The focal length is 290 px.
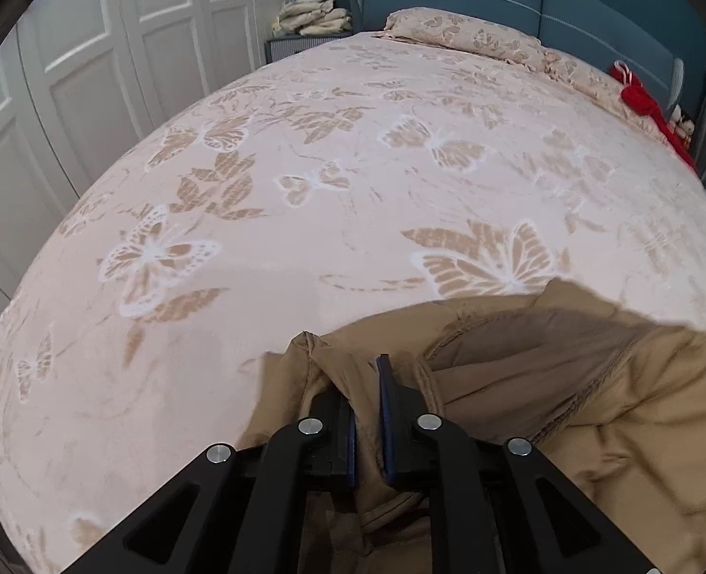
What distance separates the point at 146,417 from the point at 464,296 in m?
0.208

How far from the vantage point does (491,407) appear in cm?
12.0

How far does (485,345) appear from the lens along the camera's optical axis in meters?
0.144

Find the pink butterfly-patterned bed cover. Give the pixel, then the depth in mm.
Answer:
(310, 212), 221 mm

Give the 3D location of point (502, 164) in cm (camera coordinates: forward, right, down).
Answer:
(28.1, 16.6, -13.8)

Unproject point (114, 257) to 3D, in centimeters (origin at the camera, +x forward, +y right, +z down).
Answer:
(19.5, -20.8, -2.8)

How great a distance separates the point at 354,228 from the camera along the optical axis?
0.695ft

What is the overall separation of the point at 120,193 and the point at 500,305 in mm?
385

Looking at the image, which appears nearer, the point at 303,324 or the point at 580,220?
the point at 303,324

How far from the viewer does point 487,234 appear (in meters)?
0.213

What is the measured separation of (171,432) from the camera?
0.405 feet

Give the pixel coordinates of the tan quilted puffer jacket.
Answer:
(571, 403)

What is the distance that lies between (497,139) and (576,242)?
0.187m

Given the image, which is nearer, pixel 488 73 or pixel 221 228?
pixel 221 228

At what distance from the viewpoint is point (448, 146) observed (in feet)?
0.966

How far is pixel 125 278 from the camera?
7.15 inches

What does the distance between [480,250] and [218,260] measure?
7.48 inches

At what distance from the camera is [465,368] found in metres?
0.134

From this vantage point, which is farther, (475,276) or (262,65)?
(262,65)
